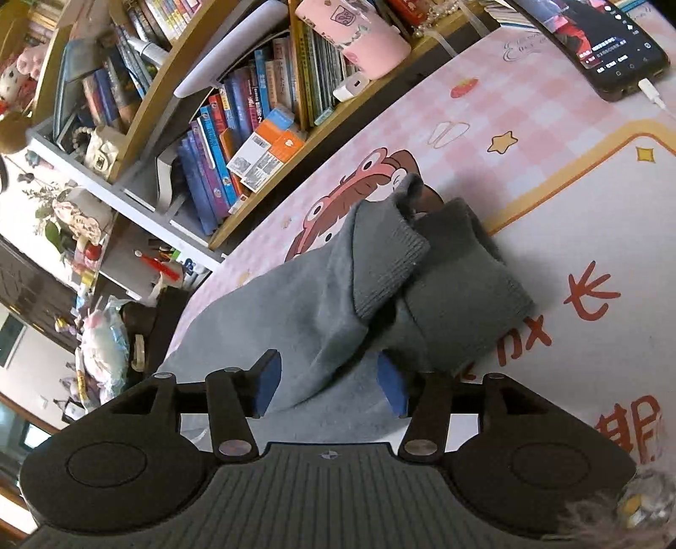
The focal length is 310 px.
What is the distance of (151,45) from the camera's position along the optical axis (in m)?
0.377

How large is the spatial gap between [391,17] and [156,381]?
54.0 cm

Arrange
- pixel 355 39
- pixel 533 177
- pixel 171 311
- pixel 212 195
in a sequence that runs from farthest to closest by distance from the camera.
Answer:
pixel 171 311 → pixel 212 195 → pixel 355 39 → pixel 533 177

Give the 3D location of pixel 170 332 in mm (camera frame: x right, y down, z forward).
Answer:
(-409, 131, 742)

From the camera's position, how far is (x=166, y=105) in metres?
0.525

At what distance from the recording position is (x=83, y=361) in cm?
68.1

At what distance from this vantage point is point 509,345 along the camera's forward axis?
0.121 metres

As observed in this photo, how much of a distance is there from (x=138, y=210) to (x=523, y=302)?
2.289ft

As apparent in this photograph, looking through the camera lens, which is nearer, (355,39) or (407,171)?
(407,171)

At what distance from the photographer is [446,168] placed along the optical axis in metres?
0.227

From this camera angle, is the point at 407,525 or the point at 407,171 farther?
the point at 407,171

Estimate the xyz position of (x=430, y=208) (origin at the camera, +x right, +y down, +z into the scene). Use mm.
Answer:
(74, -53, 215)

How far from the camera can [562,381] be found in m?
0.093

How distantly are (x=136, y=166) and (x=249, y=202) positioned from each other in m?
0.325

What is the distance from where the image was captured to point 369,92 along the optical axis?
0.411m

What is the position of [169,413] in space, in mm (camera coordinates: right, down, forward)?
(-39, 32, 66)

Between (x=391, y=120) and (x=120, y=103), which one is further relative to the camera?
(x=120, y=103)

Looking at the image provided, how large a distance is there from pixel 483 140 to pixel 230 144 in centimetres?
48.7

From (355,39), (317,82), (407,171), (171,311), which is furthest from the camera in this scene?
(171,311)

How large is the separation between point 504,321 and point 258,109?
1.785ft

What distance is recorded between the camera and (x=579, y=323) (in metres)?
0.098

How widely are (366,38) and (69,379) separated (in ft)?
9.693

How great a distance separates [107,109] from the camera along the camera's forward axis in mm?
471
